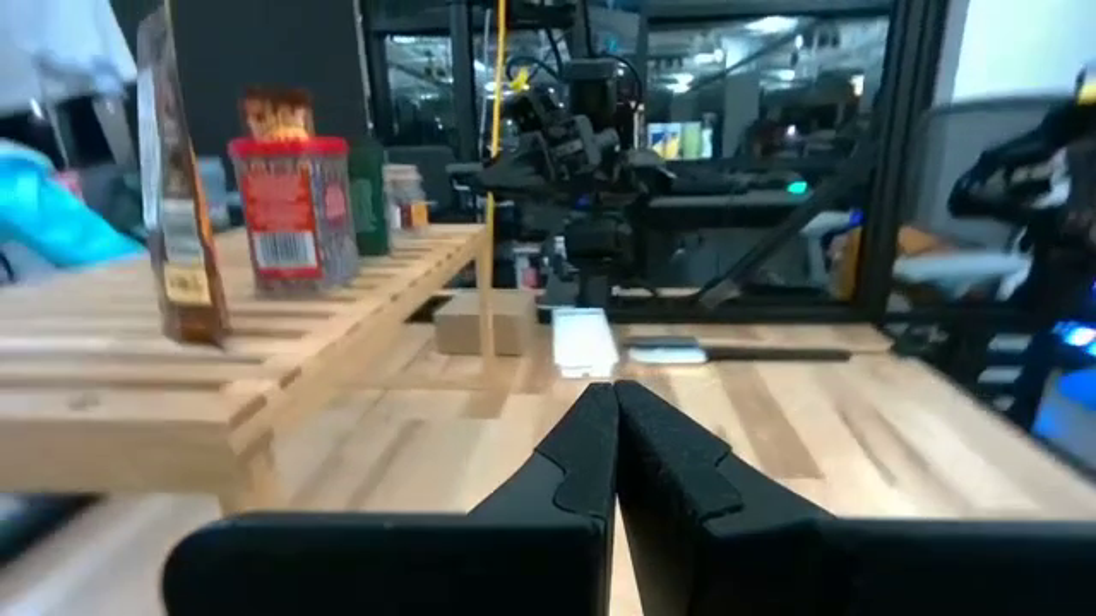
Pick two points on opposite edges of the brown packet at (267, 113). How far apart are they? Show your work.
Physical size ≈ 5.9 cm
Endpoints: (242, 113), (312, 113)
Size in the image = 312 − 242 = 70 px
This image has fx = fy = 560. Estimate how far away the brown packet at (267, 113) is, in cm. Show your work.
Depth = focal length × physical size ÷ size in the image = 560 × 5.9 ÷ 70 = 47.2 cm
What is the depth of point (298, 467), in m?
0.44
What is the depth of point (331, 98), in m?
3.20
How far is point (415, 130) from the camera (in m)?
3.50
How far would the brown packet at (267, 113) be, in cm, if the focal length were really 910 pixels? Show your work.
Depth = focal length × physical size ÷ size in the image = 910 × 5.9 ÷ 70 = 76.7 cm
